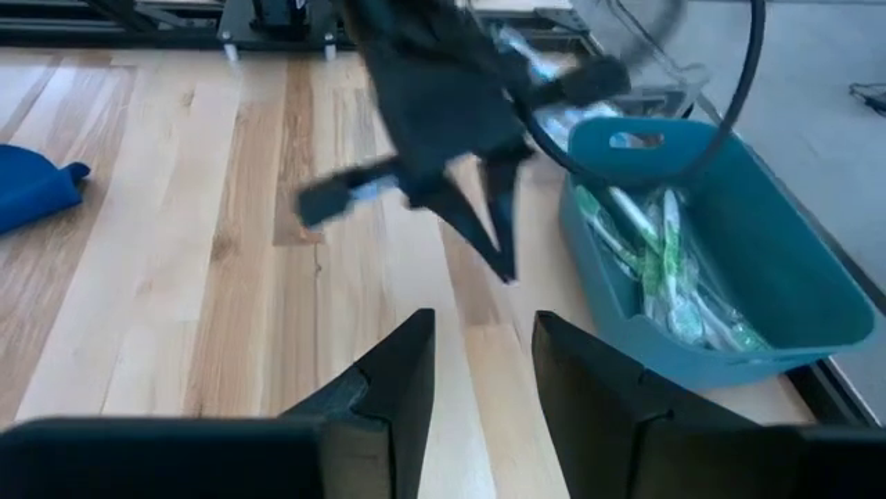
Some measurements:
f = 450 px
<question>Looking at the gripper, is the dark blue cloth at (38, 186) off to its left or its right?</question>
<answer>left</answer>
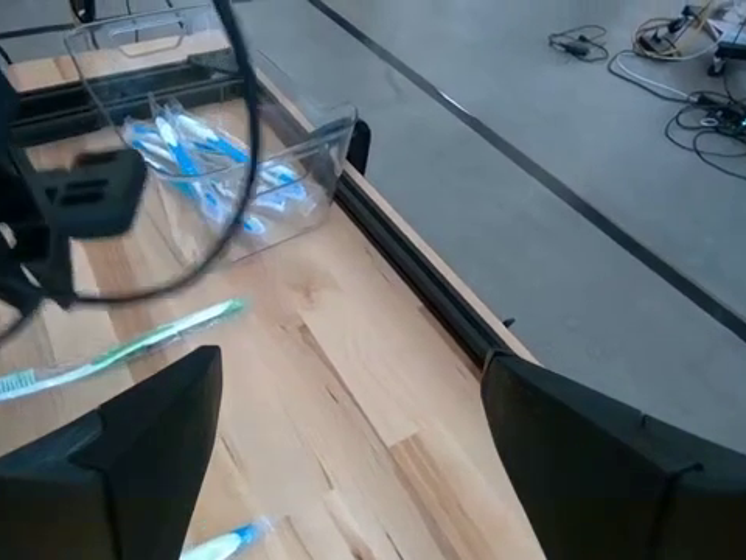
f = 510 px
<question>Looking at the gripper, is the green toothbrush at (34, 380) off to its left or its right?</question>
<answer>left</answer>
